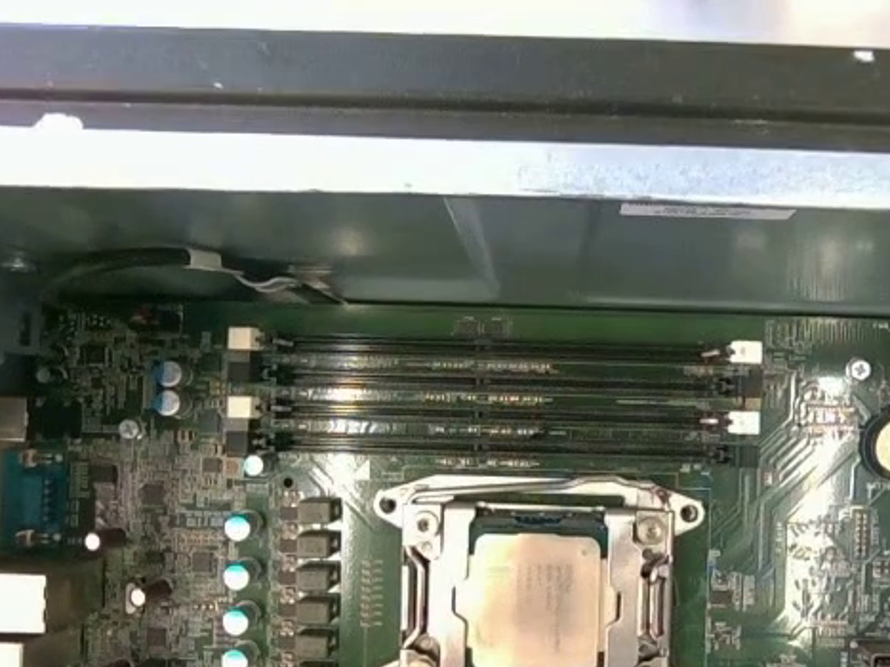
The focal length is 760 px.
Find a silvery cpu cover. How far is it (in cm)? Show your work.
Position in the image: (656, 603)
Opposite edges: (401, 595), (670, 602)
Apparent size = √((670 − 401)² + (602 − 595)²) = 269 px
Actual size ≈ 8.2 cm
Depth = focal length × actual size / apparent size = 760 × 8.2 / 269 = 23.2 cm
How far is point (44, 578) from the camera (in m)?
0.209
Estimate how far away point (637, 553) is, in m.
0.231
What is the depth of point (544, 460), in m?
0.236
